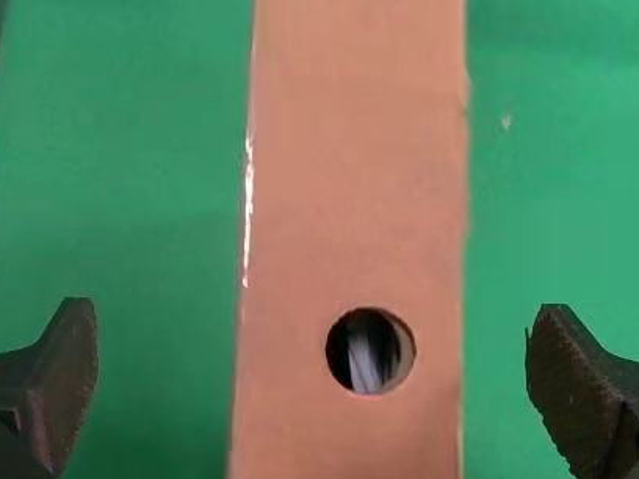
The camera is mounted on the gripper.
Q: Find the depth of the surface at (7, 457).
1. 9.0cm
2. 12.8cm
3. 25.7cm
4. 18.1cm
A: 1. 9.0cm
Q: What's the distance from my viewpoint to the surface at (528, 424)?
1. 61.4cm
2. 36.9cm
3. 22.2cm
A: 2. 36.9cm
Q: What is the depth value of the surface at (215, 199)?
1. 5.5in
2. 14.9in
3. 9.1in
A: 2. 14.9in
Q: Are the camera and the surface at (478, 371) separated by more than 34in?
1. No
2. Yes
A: 1. No
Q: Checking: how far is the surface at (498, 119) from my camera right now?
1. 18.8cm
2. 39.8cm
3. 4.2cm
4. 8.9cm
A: 2. 39.8cm
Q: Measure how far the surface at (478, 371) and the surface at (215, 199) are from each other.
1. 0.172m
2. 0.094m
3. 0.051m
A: 1. 0.172m
